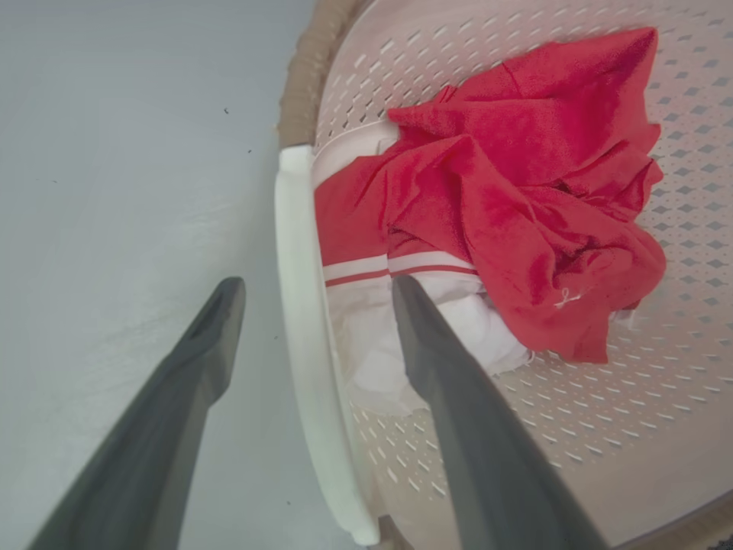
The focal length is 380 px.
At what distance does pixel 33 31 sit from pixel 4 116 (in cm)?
5.9

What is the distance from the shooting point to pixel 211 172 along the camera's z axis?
0.818 feet

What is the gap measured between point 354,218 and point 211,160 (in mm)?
110

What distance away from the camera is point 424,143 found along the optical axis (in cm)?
24.3

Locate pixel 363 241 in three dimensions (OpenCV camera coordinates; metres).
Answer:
(-0.002, -0.021, 0.233)

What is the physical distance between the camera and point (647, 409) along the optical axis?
9.77 inches

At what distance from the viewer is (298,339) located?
0.107 metres

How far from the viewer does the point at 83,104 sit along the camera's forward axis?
22.4 centimetres

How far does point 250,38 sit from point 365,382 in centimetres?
24.2

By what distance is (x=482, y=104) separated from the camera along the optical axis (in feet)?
0.756

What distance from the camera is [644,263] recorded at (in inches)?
11.32

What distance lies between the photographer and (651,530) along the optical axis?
0.171 m

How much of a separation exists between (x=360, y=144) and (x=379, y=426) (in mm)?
172

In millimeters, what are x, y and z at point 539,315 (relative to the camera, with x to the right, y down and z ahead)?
(106, 25, 243)

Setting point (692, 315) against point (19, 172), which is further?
point (692, 315)

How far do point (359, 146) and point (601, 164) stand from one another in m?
0.155

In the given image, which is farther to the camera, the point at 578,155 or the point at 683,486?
the point at 578,155

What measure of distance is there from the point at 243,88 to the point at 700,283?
352 millimetres

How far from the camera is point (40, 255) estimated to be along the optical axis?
9.06 inches

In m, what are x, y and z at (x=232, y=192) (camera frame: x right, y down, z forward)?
(-0.094, -0.058, 0.254)

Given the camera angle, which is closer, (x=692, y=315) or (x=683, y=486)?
(x=683, y=486)
